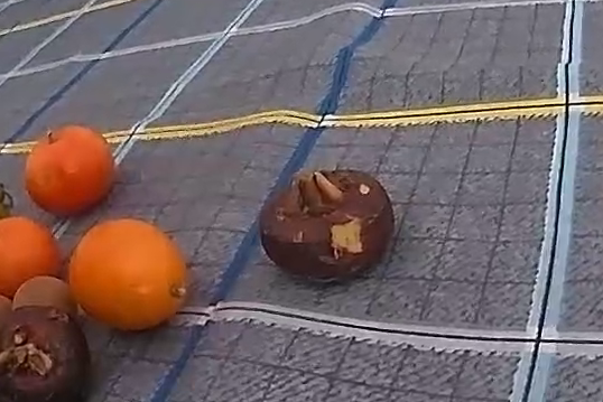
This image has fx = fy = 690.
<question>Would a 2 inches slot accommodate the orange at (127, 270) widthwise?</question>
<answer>yes</answer>
